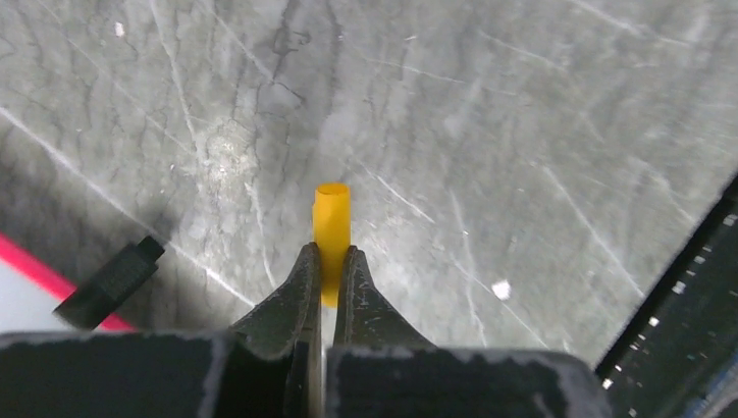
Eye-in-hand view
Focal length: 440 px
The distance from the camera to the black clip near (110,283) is 14.2 cm.
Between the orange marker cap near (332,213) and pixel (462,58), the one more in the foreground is the orange marker cap near (332,213).
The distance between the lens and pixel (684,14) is 16.9 cm.
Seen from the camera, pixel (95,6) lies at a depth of 13.8 cm.
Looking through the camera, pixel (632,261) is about 20.7 cm away.
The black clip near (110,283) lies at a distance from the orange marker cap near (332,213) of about 7.8 cm.
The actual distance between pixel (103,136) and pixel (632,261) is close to 22.9 cm.
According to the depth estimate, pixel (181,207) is 16.5 cm from the camera.
